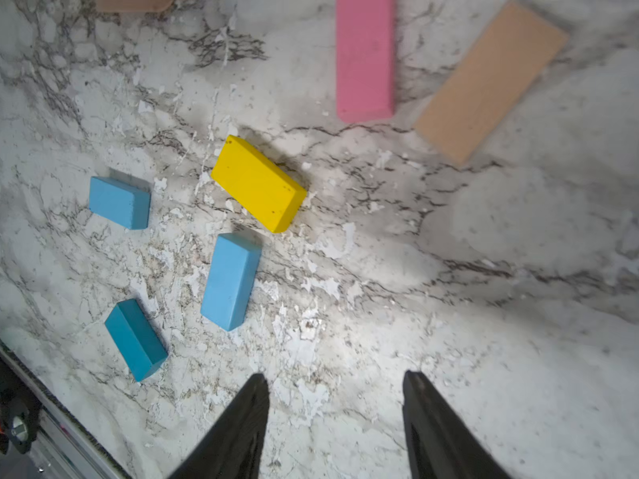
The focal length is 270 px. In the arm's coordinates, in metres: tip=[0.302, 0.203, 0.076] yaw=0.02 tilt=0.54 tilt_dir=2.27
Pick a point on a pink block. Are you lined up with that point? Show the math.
Pink block: pixel (363, 17)
Spot straight below the gripper: (372, 322)
Gap right in the image ≈ -0.002 m
Gap up in the image ≈ 0.153 m
Image right, in the arm's axes = (cos(yaw), sin(yaw)) = (cos(0.02), sin(0.02)) = (1.000, 0.020)
Image up, in the arm's axes = (-sin(yaw), cos(yaw)) = (-0.020, 1.000)
Move = gap right × image right + gap up × image up = -0.002 × (1.000, 0.020) + 0.153 × (-0.020, 1.000) = (-0.005, 0.153) m
Target = tip + move = (0.302, 0.203) + (-0.005, 0.153) = (0.297, 0.356) m
Distance to move = √((-0.005)² + 0.153²) = 0.153 m
Lined up (within 0.02 m)? 0.153 ≥ 0.02, so no
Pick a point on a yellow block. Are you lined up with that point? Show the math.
Yellow block: pixel (246, 173)
Spot straight below the gripper: (372, 322)
Gap right in the image ≈ -0.077 m
Gap up in the image ≈ 0.085 m
Image right, in the arm's axes = (cos(yaw), sin(yaw)) = (cos(0.02), sin(0.02)) = (1.000, 0.020)
Image up, in the arm's axes = (-sin(yaw), cos(yaw)) = (-0.020, 1.000)
Move = gap right × image right + gap up × image up = -0.077 × (1.000, 0.020) + 0.085 × (-0.020, 1.000) = (-0.079, 0.083) m
Target = tip + move = (0.302, 0.203) + (-0.079, 0.083) = (0.223, 0.286) m
Distance to move = √((-0.079)² + 0.083²) = 0.115 m
Lined up (within 0.02 m)? 0.115 ≥ 0.02, so no
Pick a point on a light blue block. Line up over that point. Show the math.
Light blue block: pixel (235, 253)
Spot straight below the gripper: (372, 322)
Gap right in the image ≈ -0.088 m
Gap up in the image ≈ 0.037 m
Image right, in the arm's axes = (cos(yaw), sin(yaw)) = (cos(0.02), sin(0.02)) = (1.000, 0.020)
Image up, in the arm's axes = (-sin(yaw), cos(yaw)) = (-0.020, 1.000)
Move = gap right × image right + gap up × image up = -0.088 × (1.000, 0.020) + 0.037 × (-0.020, 1.000) = (-0.089, 0.035) m
Target = tip + move = (0.302, 0.203) + (-0.089, 0.035) = (0.213, 0.238) m
Distance to move = √((-0.089)² + 0.035²) = 0.096 m
Lined up before the move (within 0.02 m)? 0.096 ≥ 0.02, so no
